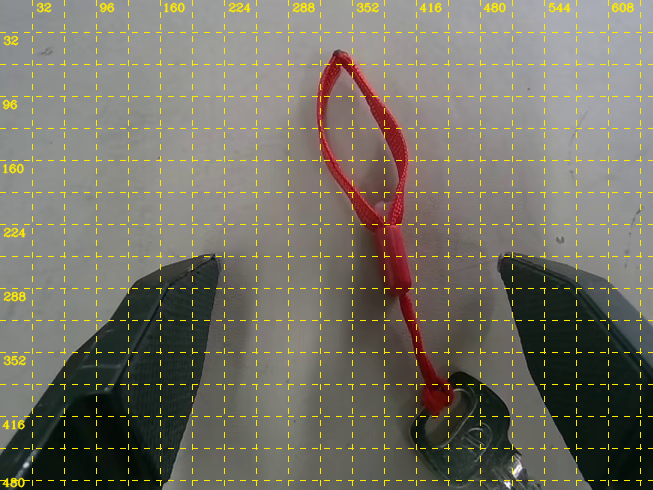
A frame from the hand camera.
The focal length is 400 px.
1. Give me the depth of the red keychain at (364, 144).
Around 115 millimeters
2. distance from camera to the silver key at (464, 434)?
Around 91 millimeters
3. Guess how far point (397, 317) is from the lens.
Around 103 millimeters
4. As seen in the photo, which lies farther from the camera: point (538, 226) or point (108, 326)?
Point (538, 226)
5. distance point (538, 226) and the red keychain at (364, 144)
Around 55 millimeters
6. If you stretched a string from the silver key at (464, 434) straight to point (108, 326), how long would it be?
Around 78 millimeters
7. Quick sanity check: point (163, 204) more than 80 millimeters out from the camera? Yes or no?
Yes
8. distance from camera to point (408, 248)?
Around 108 millimeters
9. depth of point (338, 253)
Around 106 millimeters
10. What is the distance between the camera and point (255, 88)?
Around 117 millimeters
